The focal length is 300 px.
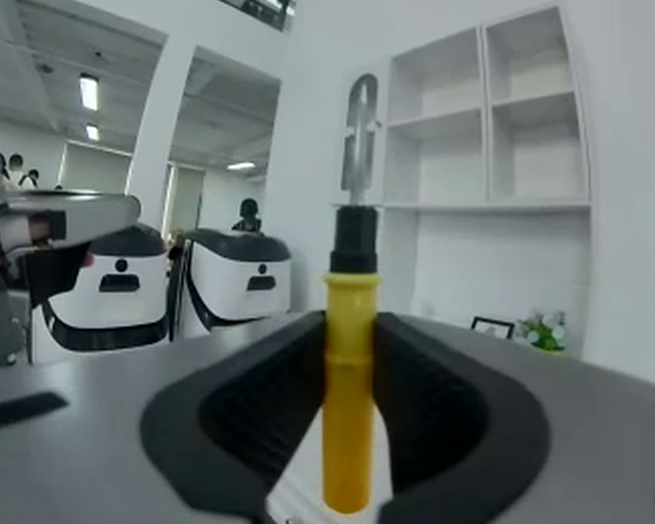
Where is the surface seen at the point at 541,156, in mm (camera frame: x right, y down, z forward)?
(744, -325, 857)

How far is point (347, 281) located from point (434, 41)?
118.4 cm

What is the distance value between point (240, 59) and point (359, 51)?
1074 mm

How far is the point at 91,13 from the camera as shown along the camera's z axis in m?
1.336

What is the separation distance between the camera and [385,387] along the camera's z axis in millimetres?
110

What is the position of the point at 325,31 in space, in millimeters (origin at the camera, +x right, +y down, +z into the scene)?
(-48, -1640, 1760)

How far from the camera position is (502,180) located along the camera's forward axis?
0.844m

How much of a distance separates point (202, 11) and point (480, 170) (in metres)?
2.295

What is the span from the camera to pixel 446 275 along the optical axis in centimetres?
119.1

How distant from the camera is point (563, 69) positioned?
2.417 ft

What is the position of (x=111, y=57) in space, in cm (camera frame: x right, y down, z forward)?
(-229.7, -188.0, 229.1)

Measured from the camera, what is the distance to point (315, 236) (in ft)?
5.947

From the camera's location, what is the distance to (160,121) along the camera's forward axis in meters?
1.767

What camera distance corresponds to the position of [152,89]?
168.7 centimetres

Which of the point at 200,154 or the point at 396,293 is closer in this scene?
the point at 396,293

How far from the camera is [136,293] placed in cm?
123.8

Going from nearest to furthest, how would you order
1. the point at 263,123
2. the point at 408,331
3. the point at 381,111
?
the point at 408,331 → the point at 381,111 → the point at 263,123

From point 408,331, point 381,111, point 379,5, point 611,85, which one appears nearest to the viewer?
point 408,331

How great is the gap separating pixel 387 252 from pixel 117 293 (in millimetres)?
1098

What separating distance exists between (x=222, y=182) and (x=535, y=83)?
6791 millimetres

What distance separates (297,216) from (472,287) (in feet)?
3.925

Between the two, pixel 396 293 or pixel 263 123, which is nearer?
pixel 396 293

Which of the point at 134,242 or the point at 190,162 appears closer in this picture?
the point at 134,242
